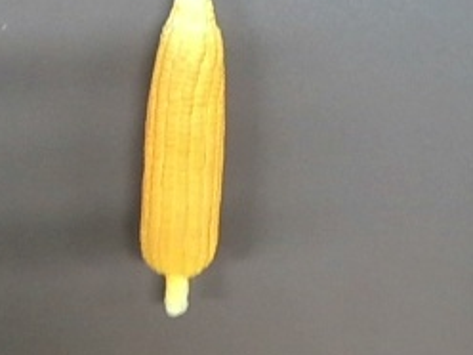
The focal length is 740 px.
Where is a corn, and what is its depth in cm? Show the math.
Position in the image: (185, 117)
Opposite edges: (146, 141), (222, 145)
Size in pixels = √((222 − 146)² + (145 − 141)²) = 76 px
Real size ≈ 4.5 cm
Distance from the camera = focal length × real size / size in pixels = 740 × 4.5 / 76 = 43.8 cm
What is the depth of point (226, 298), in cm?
50.6
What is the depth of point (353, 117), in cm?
46.8
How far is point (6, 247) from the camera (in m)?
0.495
